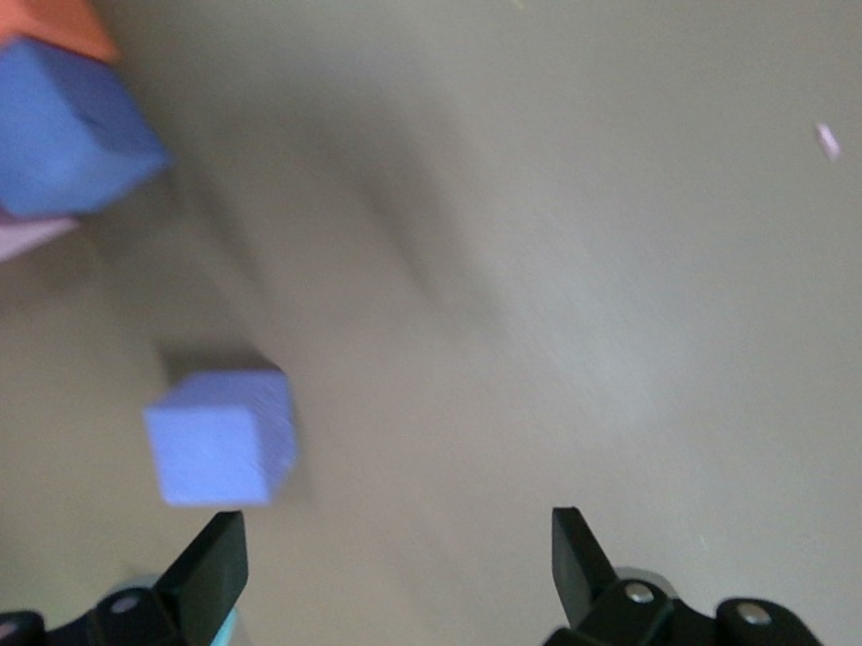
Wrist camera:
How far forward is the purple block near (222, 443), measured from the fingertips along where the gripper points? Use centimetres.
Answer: 11.8 centimetres.
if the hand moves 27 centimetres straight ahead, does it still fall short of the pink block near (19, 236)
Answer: No.
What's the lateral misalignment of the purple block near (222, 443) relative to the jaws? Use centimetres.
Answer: Left: 10.3 centimetres.
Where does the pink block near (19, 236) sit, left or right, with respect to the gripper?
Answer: Left.
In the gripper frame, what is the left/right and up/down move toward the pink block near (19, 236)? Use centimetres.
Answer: Left: 22.1 centimetres, up: 9.5 centimetres.
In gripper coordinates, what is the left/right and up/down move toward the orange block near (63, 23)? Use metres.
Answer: Left: 0.176 metres, up: 0.200 metres.
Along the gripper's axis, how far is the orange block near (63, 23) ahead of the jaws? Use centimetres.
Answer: 12.5 centimetres.
